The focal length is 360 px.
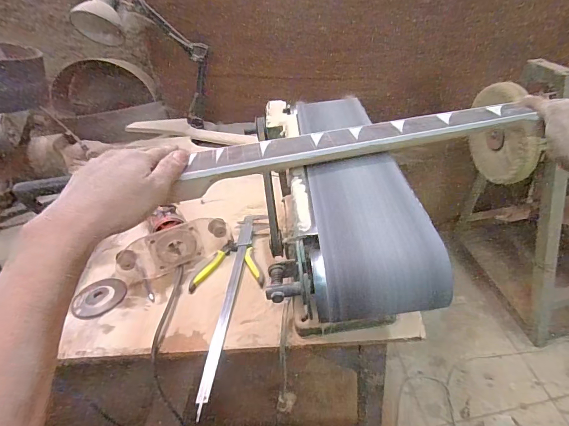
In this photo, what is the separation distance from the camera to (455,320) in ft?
4.69

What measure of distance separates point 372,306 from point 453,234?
145.4 centimetres

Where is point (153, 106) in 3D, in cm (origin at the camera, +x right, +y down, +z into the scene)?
(-43.0, -35.4, 123.4)

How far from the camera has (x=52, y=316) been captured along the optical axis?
27.3cm

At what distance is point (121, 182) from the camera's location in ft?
1.11

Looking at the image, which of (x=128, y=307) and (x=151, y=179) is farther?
(x=128, y=307)

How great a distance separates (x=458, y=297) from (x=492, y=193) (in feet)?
1.54

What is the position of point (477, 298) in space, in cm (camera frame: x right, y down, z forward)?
(81.6, 36.3, 144.9)

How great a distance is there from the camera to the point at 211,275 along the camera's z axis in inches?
26.56

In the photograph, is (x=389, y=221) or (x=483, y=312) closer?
(x=389, y=221)

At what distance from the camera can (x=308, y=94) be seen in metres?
1.19

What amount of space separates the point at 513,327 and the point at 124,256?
1.36 metres

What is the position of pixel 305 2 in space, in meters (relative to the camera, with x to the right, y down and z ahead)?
(0.063, -0.608, 1.031)

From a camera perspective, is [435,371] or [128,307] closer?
[128,307]

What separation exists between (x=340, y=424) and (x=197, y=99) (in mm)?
1085

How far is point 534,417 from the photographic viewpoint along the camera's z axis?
100.5 centimetres

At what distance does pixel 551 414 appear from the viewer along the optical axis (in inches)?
39.73

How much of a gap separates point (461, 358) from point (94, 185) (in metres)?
1.36

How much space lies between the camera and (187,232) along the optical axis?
69.1 centimetres

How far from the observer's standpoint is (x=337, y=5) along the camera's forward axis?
1020 mm

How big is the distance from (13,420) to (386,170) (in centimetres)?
36.1

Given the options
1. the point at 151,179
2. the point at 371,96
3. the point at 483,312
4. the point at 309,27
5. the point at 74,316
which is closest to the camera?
the point at 151,179

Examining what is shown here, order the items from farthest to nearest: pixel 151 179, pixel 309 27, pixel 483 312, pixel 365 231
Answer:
pixel 483 312 → pixel 309 27 → pixel 151 179 → pixel 365 231
